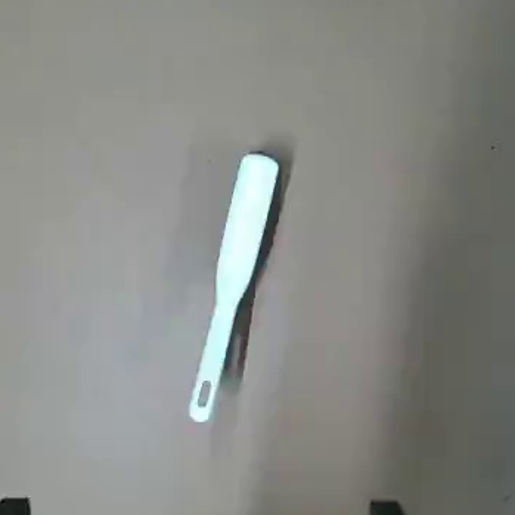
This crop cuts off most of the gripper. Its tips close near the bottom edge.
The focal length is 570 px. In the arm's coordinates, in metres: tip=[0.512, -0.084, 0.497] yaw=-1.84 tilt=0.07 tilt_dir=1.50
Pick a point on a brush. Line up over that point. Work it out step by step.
Brush: pixel (232, 282)
Where the gripper would land: (264, 307)
Error right in the image: about -0.031 m
Error up in the image: about 0.032 m
Image right, in the arm's axes = (cos(yaw), sin(yaw)) = (cos(-1.84), sin(-1.84)) = (-0.266, -0.964)
Image up, in the arm's axes = (-sin(yaw), cos(yaw)) = (0.964, -0.266)
Move = error right * image right + error up * image up = -0.031 * (-0.266, -0.964) + 0.032 * (0.964, -0.266) = (0.039, 0.021) m
New position = tip + move = (0.512, -0.084) + (0.039, 0.021) = (0.551, -0.063) m
Length of the move = sqrt(0.039^2 + 0.021^2) = 0.044 m
Lined up before moving (within 0.02 m)? 0.044 >= 0.02, so no
